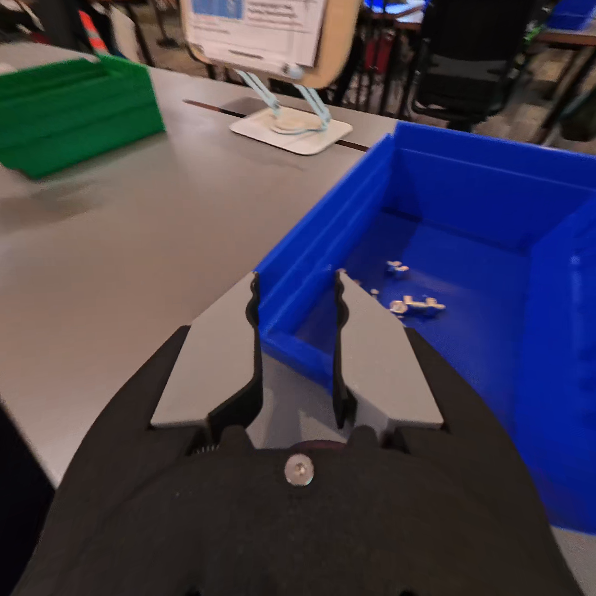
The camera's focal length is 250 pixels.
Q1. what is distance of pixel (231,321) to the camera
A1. About 95 millimetres

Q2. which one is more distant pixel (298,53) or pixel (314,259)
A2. Pixel (298,53)

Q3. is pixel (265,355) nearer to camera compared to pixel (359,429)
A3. Nope

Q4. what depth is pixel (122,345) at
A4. About 242 millimetres

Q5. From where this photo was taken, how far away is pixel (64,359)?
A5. About 235 millimetres

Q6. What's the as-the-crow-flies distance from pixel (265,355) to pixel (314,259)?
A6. About 99 millimetres

